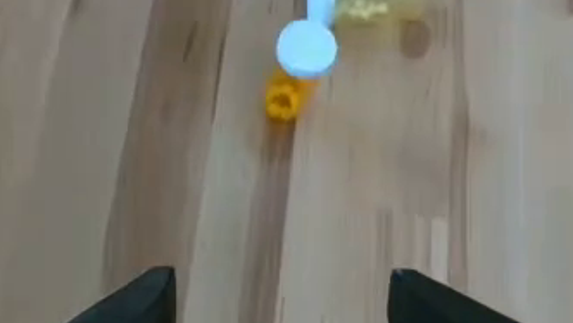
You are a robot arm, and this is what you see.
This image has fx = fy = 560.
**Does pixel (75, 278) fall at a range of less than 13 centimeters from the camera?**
No

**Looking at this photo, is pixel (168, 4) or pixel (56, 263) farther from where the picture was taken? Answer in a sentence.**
Measured from the camera, the farther of pixel (168, 4) and pixel (56, 263) is pixel (168, 4).

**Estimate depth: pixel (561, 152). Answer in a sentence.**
From the lens, pixel (561, 152) is about 33.0 centimeters away.

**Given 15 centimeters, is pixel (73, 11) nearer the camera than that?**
No

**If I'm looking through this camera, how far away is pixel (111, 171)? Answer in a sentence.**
The depth at pixel (111, 171) is 27.5 centimeters.

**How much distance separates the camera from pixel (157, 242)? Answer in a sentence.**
From the lens, pixel (157, 242) is about 26.8 centimeters away.

